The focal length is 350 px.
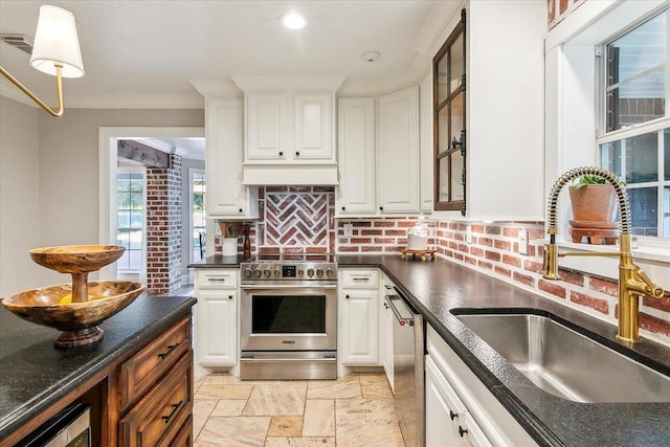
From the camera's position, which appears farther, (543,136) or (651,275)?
(543,136)

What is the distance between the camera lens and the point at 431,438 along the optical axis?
149cm

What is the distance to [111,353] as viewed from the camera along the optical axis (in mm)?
958

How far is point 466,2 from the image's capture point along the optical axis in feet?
5.59

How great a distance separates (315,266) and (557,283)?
1.72m

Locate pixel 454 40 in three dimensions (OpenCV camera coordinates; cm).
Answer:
(63, -97, 188)

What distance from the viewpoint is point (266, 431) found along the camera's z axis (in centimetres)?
221

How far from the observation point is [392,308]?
2.16 m

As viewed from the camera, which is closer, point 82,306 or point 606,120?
point 82,306

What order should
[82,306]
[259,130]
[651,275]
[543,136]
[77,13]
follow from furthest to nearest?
[259,130]
[77,13]
[543,136]
[651,275]
[82,306]

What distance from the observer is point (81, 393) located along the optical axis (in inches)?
33.6

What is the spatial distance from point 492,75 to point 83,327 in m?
1.84

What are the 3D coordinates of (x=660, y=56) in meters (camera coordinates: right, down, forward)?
(1.14, -0.59, 1.25)

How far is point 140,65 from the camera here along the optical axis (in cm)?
272

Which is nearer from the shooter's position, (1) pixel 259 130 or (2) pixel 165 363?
(2) pixel 165 363

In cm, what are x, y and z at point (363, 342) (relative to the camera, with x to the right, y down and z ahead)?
(23, 97, 288)

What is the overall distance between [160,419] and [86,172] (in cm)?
313

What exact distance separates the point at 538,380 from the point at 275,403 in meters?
1.83

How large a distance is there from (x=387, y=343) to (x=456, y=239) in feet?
3.18

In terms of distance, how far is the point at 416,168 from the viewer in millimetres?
2984

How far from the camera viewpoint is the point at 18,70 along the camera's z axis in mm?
2809

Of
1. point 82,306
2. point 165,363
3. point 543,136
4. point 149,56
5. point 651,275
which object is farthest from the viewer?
point 149,56

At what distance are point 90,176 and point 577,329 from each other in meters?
4.05
